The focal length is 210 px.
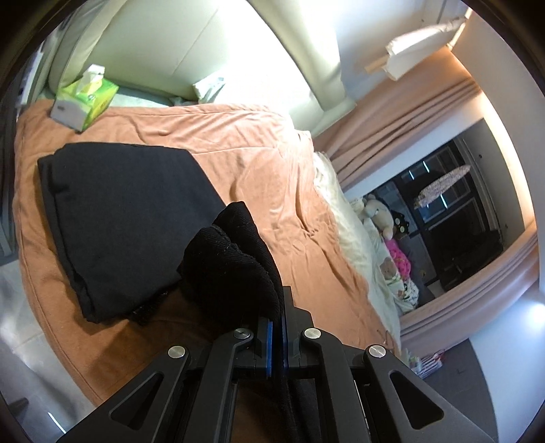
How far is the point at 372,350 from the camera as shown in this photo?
0.207 ft

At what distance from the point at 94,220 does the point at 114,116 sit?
0.897 feet

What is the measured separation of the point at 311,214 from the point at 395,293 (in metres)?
1.237

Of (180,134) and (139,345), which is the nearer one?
(139,345)

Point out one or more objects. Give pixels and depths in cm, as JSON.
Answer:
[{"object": "bed", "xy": [273, 164], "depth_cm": 56.9}]

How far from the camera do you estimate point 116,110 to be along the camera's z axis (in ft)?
0.938

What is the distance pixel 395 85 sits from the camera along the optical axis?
1.074 meters

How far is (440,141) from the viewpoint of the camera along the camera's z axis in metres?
1.108

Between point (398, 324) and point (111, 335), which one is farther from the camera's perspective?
point (398, 324)

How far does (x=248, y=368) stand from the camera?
6.5 centimetres

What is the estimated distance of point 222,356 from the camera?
6.5cm

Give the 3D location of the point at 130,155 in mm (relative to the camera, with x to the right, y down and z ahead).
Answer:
(-220, -124, 252)

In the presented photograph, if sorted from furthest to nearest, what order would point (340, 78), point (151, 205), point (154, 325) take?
point (340, 78)
point (151, 205)
point (154, 325)

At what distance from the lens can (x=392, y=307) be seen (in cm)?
133.3

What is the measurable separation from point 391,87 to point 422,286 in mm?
1743

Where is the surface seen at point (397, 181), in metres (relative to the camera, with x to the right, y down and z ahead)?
(1.428, -0.622, 2.049)

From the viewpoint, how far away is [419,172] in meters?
1.908

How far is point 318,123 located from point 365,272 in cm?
106.9
